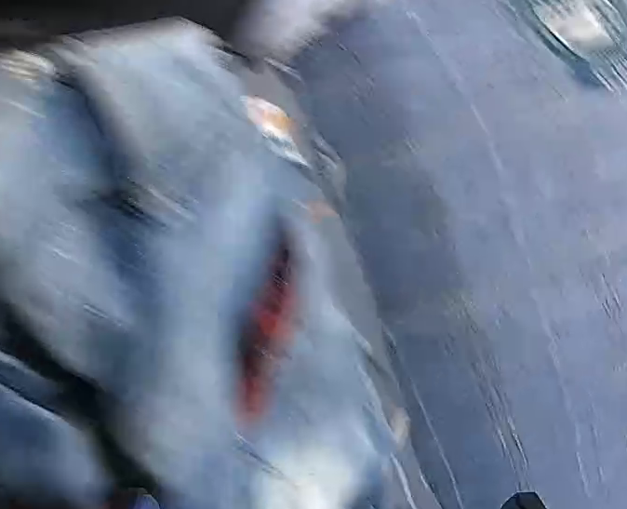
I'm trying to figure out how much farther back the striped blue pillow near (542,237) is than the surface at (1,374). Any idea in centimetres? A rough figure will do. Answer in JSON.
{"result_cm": 39}
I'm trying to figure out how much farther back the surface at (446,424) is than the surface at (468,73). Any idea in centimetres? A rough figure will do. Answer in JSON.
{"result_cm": 9}
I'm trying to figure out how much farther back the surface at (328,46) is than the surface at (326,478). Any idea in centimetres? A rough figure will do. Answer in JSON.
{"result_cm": 26}
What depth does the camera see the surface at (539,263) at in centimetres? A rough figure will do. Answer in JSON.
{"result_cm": 55}
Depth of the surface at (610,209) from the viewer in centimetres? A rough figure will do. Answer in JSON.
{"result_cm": 54}
